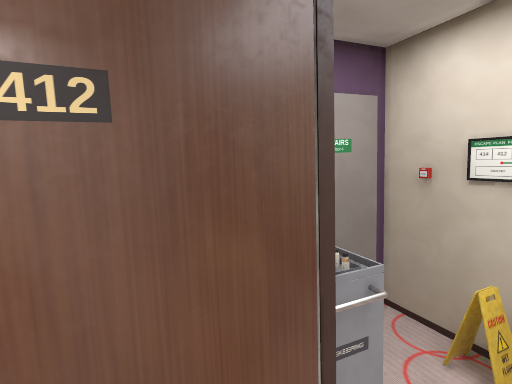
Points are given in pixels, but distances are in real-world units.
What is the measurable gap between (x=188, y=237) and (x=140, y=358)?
225 millimetres

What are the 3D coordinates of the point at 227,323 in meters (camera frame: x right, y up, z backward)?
(-0.057, -0.265, -0.606)

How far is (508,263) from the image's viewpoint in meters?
2.039

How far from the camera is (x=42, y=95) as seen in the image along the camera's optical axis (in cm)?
43.3

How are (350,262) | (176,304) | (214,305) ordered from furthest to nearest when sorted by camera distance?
(350,262) > (214,305) > (176,304)

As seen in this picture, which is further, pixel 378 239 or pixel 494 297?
pixel 378 239

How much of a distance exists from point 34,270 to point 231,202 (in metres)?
0.329

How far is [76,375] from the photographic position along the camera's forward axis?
483 millimetres

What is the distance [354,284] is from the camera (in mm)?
1250

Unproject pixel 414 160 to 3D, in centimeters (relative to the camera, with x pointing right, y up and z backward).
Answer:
(138.4, 27.5, -262.6)

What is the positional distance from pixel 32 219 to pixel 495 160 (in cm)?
254.8

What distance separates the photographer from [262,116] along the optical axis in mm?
606

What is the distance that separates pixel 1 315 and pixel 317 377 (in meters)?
0.659

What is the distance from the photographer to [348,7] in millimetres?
2019

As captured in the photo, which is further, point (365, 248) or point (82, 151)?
point (365, 248)

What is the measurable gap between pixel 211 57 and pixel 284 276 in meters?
0.469

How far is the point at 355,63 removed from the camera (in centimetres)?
267.8

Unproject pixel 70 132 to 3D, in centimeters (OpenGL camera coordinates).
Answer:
(-27.9, 9.0, -45.3)

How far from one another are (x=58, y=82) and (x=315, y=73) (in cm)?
53.2

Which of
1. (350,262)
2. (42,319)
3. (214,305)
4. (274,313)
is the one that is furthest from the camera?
(350,262)

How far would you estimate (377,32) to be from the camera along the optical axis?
8.044 feet

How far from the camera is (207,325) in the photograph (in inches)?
23.04

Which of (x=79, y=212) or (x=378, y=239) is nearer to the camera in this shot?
(x=79, y=212)
